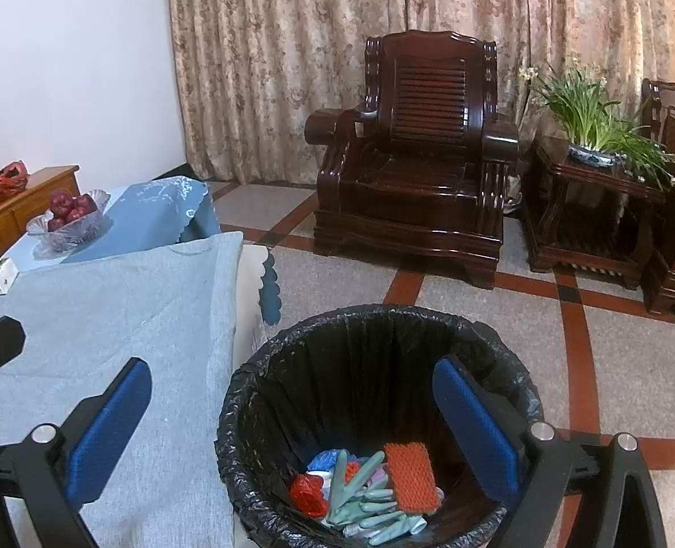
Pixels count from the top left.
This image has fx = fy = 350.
**Distance, point (558,467) to the desk at pixel (92,326)? Answer in meters. Tell me briefly.**
0.62 m

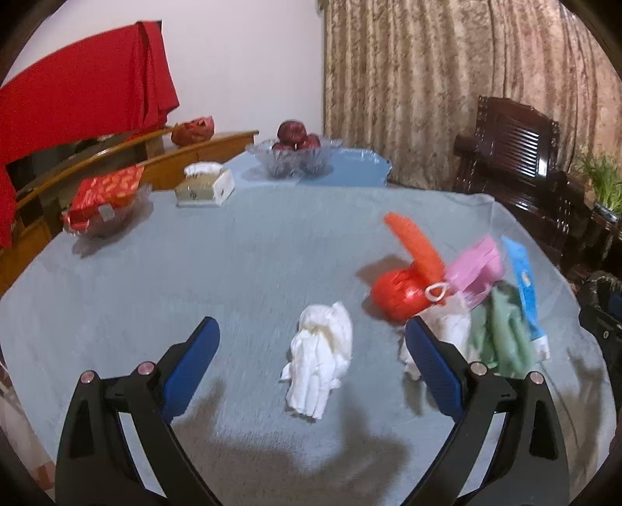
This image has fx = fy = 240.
**Distance, the red ball at pixel (393,298) to the tissue box at pixel (206,183)? Answer in meters. Tell me briefly.**
0.42 m

